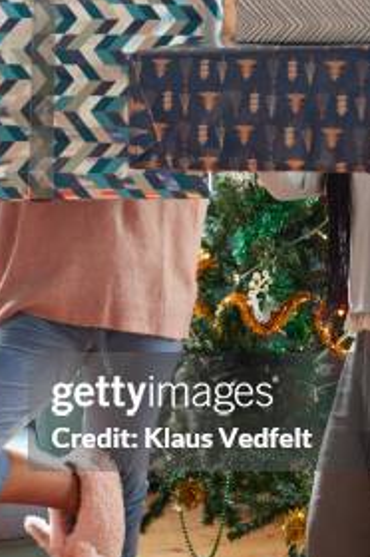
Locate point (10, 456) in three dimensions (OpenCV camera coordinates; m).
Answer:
(-0.29, 0.29, 2.76)

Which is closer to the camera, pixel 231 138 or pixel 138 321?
pixel 231 138

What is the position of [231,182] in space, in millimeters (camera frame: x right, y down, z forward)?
(99, -204, 3559)

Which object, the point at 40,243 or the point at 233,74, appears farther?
the point at 40,243

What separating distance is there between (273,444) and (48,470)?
96 cm

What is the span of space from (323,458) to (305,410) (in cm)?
86

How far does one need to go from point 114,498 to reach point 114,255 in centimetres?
39

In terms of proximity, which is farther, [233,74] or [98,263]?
[98,263]

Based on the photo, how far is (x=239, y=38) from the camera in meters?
1.25

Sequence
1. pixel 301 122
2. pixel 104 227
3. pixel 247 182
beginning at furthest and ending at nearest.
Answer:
1. pixel 247 182
2. pixel 104 227
3. pixel 301 122

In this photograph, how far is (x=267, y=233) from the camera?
3.50 meters

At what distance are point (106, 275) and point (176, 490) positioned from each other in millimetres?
862

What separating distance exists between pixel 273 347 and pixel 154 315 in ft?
2.54

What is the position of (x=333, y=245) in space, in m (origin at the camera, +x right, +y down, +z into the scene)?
(0.22, -0.05, 2.50)

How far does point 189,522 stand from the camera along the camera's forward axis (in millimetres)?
4232

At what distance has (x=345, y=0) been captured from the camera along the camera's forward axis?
1191 mm

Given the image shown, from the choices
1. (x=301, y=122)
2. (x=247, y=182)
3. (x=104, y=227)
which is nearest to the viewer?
(x=301, y=122)

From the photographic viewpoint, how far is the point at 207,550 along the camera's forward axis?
13.4 feet

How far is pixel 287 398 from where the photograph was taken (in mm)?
1915

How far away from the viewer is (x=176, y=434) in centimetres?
183

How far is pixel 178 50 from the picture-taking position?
1220 millimetres

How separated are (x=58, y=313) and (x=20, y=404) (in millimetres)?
168

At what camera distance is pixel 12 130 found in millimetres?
1308
